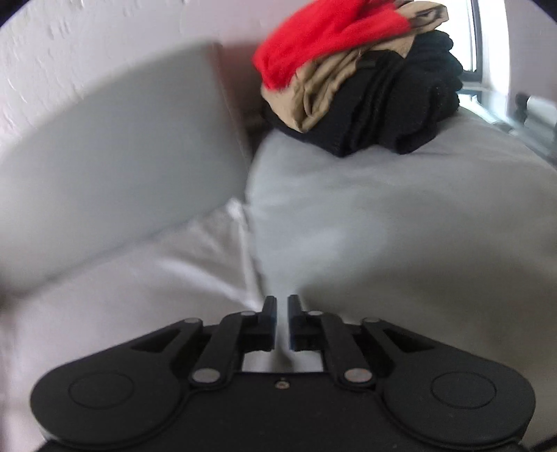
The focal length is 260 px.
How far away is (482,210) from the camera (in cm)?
12.1

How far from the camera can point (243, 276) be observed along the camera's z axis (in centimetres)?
22.5

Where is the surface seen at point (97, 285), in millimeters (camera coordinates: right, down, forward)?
(-230, 52, 252)

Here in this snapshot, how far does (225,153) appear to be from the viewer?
0.942 feet

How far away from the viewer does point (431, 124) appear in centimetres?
16.2

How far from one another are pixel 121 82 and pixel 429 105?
0.361 m

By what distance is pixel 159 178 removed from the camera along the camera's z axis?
0.283 meters

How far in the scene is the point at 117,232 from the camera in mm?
294

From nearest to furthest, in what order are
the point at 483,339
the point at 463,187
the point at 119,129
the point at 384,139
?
the point at 483,339, the point at 463,187, the point at 384,139, the point at 119,129

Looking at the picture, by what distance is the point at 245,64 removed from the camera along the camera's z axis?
32.9 cm

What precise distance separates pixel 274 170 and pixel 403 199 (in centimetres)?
16.6

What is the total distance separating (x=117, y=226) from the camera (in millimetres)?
292

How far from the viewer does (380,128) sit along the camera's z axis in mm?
192

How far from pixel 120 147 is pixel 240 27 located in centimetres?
27.1

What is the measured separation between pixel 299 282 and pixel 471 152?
0.551 ft

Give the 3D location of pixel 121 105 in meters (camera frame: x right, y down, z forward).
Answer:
(-0.215, -0.180, 0.252)

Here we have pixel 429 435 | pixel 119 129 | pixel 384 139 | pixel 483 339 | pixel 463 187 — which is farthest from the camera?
pixel 119 129

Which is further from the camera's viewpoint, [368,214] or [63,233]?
[63,233]

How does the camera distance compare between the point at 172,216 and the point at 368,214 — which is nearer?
the point at 368,214

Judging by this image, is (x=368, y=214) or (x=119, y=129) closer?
(x=368, y=214)

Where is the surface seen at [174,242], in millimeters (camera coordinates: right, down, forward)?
(-126, 0, 276)

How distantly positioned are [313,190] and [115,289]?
9.27 inches

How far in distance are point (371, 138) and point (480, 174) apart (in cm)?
9.7
